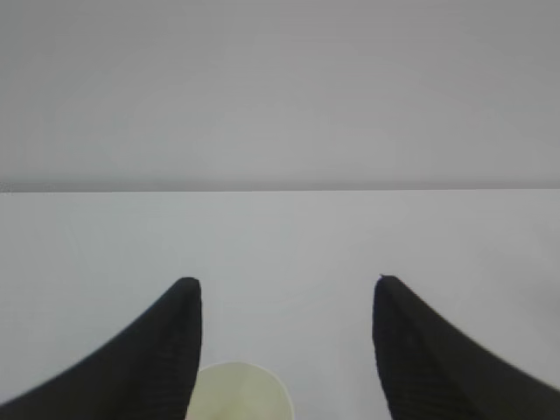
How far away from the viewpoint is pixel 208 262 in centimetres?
45.6

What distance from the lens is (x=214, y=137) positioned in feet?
1.772

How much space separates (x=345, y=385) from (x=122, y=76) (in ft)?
1.255

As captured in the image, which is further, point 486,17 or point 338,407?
point 486,17

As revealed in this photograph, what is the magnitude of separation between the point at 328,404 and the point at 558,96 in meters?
0.493

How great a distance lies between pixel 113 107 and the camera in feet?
1.626

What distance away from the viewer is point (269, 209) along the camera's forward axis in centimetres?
54.5

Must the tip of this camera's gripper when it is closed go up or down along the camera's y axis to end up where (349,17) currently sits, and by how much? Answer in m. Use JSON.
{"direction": "up", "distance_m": 0.222}

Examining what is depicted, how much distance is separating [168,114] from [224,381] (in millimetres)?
337

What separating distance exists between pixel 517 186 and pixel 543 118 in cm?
12.0

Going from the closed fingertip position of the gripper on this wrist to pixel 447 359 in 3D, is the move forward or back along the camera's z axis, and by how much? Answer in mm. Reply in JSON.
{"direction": "back", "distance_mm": 43}

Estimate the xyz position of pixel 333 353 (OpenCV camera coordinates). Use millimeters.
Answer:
(47, 138, 378)

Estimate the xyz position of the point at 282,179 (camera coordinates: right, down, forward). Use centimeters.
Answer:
(0.3, -2.2, 59.8)

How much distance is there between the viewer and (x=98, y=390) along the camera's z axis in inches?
2.68

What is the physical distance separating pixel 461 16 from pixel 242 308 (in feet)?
1.281

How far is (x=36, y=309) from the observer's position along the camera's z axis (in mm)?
384

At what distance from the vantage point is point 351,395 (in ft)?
1.143

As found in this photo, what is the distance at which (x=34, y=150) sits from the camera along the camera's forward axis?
52.1 cm

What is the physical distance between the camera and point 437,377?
0.076 metres

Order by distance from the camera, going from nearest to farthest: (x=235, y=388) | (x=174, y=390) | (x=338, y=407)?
(x=174, y=390) → (x=235, y=388) → (x=338, y=407)

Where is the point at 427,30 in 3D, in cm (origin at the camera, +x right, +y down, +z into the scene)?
(16.4, -18.4, 48.3)

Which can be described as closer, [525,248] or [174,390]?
[174,390]

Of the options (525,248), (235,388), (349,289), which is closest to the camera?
(235,388)

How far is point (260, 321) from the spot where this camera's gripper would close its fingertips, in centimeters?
29.1

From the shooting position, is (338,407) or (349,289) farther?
(349,289)

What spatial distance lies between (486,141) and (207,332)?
456 mm

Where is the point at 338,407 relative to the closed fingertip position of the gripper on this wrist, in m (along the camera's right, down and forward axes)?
(0.043, 0.133, 0.217)
